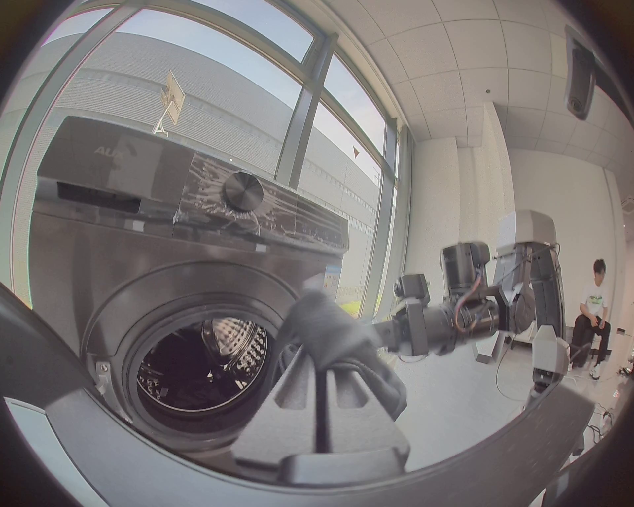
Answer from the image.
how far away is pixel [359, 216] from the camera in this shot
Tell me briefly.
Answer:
Somewhere near 1.72 m.
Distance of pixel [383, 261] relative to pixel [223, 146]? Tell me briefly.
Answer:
Roughly 1.90 m.
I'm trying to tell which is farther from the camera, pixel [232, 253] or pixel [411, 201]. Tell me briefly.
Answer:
Pixel [411, 201] is the more distant one.
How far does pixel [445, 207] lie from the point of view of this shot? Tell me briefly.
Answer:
About 1.93 m from the camera.
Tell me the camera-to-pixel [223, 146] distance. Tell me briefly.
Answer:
Roughly 0.73 m from the viewpoint.
